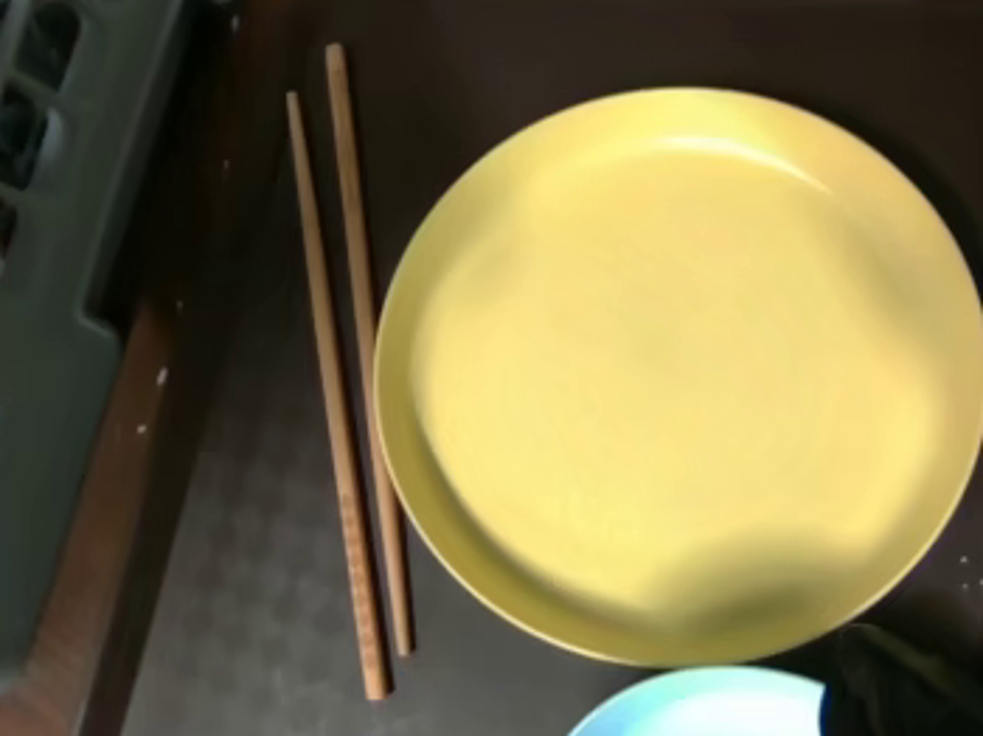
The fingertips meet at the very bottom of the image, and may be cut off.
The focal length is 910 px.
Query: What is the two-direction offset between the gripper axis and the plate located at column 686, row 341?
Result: right by 0.107 m and down by 0.047 m
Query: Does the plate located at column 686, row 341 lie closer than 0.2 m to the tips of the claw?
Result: no
